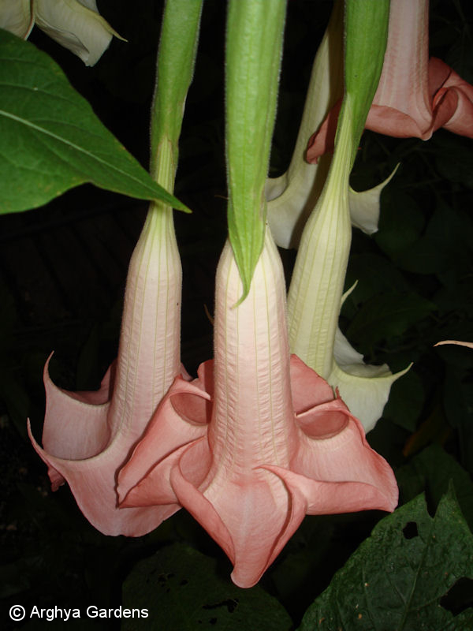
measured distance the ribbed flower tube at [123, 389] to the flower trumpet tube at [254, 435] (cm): 8.4
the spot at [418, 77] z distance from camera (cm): 52.1
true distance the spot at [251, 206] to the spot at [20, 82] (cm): 10.5
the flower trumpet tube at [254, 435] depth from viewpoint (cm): 43.6
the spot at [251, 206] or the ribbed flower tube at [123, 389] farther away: ribbed flower tube at [123, 389]
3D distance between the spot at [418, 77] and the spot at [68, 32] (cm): 20.0
